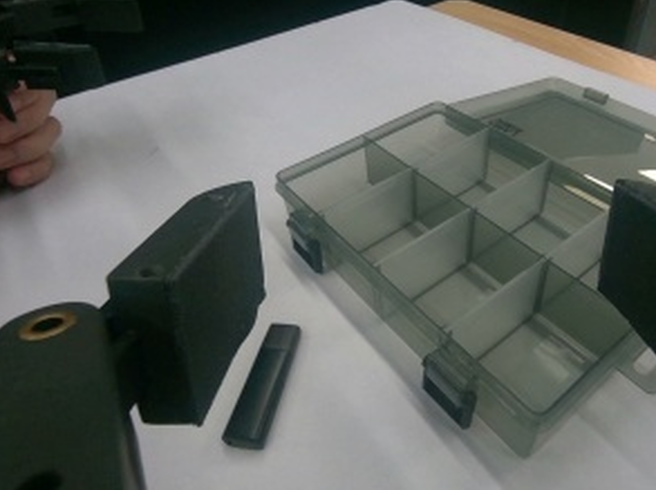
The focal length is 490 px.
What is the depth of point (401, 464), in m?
0.20
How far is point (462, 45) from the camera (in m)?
0.51
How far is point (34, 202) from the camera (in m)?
0.35
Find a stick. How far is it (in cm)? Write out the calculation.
Pixel: (260, 385)
Opposite edges: (241, 445), (292, 326)
Apparent size = sqrt((292 - 241)**2 + (445 - 326)**2) = 129 px
Actual size ~ 5.9 cm
Depth = focal length * actual size / apparent size = 490 * 5.9 / 129 = 22.4 cm
